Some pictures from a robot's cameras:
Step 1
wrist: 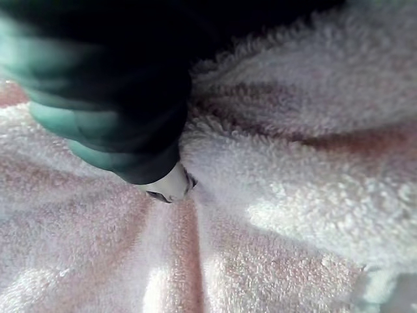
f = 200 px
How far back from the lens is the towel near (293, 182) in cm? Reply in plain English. 9 cm.
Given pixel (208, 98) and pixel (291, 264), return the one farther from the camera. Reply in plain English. It's pixel (291, 264).
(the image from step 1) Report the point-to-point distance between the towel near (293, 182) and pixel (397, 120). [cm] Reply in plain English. I get 4 cm.
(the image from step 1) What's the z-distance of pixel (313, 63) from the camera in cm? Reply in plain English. About 6 cm.
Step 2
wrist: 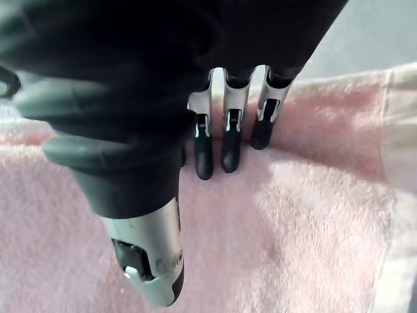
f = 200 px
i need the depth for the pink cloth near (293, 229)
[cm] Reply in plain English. 16 cm from the camera.
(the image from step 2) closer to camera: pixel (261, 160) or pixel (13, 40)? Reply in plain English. Pixel (13, 40) is the nearer one.
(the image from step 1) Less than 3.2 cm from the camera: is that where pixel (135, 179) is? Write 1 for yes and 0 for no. 0
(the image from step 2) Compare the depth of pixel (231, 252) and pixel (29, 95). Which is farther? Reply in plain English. Pixel (231, 252), I'd say.
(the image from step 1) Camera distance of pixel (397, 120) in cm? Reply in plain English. About 7 cm.
